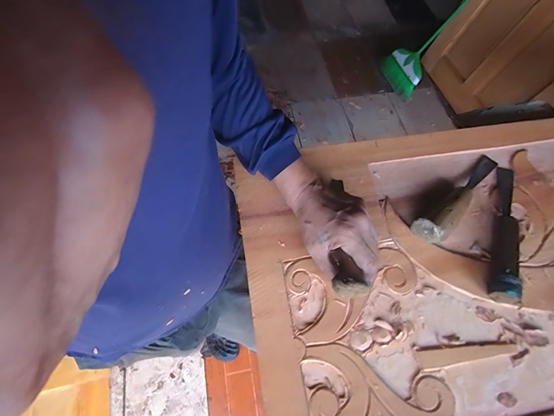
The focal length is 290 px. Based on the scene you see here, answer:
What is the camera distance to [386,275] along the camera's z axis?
1.301ft

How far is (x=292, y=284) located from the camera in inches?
15.33

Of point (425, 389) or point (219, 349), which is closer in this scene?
point (425, 389)

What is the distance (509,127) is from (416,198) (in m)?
0.228

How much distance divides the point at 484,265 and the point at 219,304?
0.406 m

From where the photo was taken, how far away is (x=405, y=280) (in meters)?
0.395

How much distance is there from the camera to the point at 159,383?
1.111 m

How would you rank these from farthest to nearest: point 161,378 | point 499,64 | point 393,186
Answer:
point 499,64
point 161,378
point 393,186

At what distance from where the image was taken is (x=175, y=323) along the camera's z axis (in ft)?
1.076

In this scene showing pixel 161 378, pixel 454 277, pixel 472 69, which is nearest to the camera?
pixel 454 277

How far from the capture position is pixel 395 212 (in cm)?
43.5

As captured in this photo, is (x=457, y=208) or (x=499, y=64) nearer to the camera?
(x=457, y=208)

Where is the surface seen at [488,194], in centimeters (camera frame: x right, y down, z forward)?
(33.1, -2.1, 45.3)

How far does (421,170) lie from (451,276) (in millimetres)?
174

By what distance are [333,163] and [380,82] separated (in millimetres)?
1671

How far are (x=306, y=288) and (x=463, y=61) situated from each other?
181.0cm

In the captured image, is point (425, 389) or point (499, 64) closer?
point (425, 389)

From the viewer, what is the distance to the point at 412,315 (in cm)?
37.8

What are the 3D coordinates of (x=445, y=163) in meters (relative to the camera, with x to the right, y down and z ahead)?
(0.275, -0.073, 0.473)

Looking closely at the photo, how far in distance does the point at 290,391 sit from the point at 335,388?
0.054 m

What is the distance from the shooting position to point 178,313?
1.055 ft

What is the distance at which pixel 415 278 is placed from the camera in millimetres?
399

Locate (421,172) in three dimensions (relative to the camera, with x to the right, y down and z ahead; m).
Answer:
(0.236, -0.058, 0.472)
